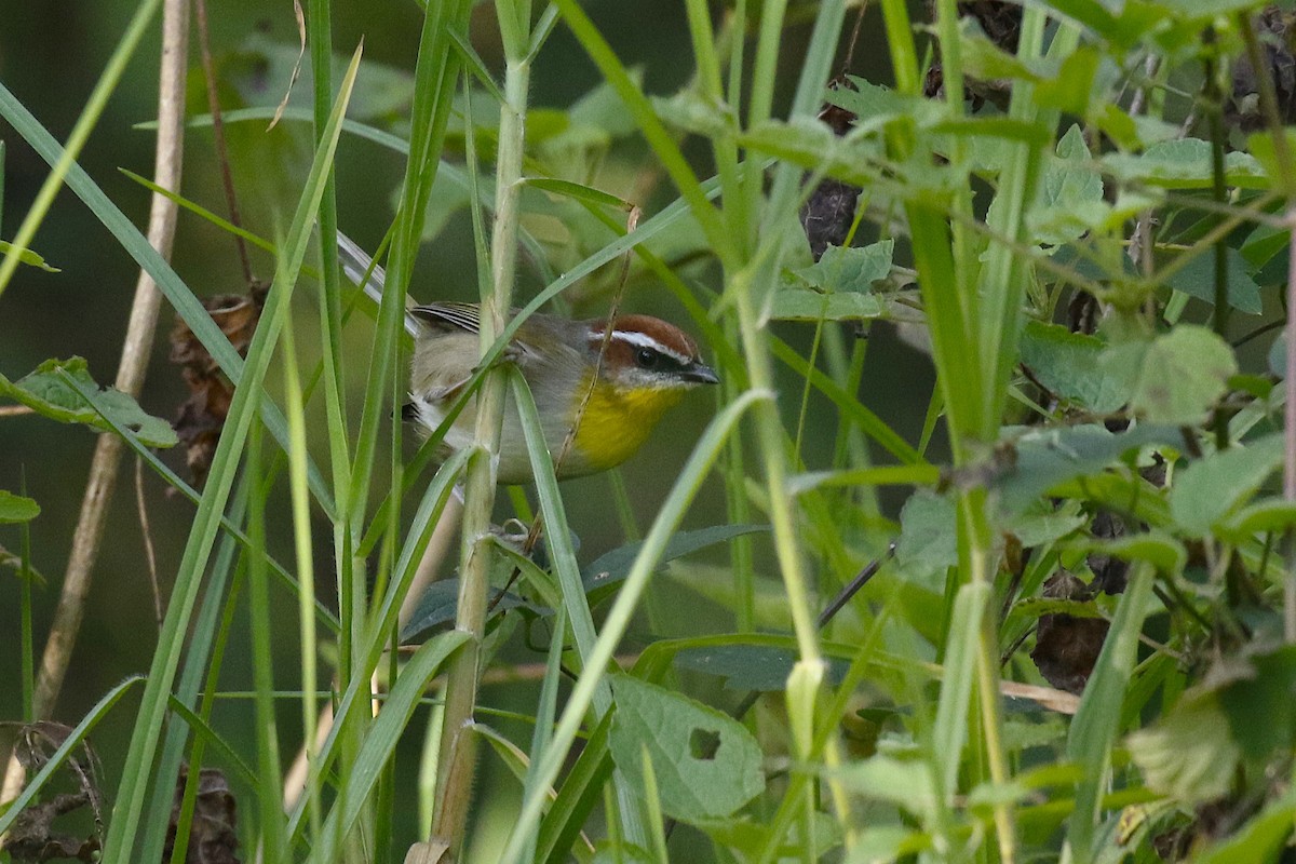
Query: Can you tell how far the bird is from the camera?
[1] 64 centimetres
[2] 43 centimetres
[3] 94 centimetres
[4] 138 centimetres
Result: 1
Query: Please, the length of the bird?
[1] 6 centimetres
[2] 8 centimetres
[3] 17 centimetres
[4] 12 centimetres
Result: 4
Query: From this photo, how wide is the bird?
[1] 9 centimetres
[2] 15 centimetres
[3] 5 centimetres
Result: 3
